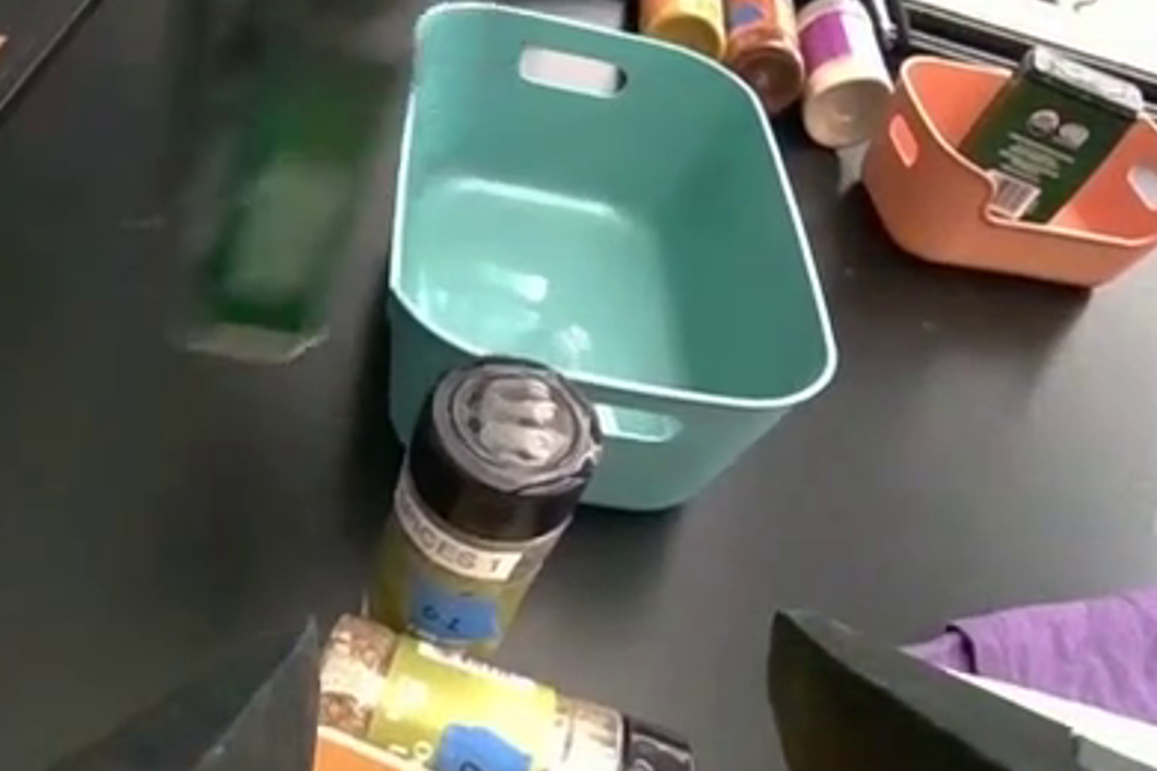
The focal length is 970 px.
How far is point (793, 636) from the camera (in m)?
0.100
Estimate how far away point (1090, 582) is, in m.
0.389
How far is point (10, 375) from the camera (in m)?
0.339
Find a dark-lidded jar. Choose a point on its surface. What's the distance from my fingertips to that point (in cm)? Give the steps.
Where the fingertips would meet: pixel (539, 663), depth ≈ 10.9 cm
Dark-lidded jar: pixel (502, 443), depth ≈ 22.7 cm
Ahead = object depth - fingertip depth = 22.7 - 10.9 = 11.8 cm
Right of the fingertips ≈ 0.3 cm
Down from the fingertips ≈ -3.1 cm
Distance = √(ahead² + right² + down²) = √(11.8² + 0.3² + (-3.1)²) = 12.2 cm
